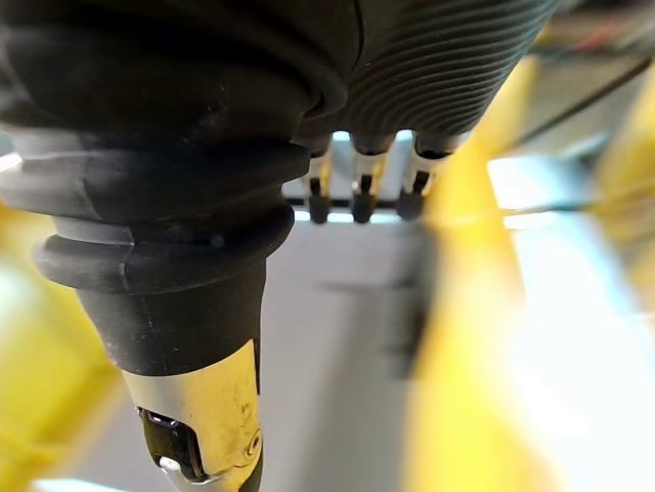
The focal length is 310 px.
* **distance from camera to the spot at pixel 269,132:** 0.06 metres
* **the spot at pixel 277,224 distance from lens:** 0.07 metres
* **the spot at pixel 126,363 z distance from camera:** 0.07 metres
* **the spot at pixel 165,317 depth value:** 0.06 metres
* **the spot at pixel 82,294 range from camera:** 0.06 metres
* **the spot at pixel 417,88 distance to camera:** 0.07 metres
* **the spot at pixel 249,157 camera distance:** 0.05 metres
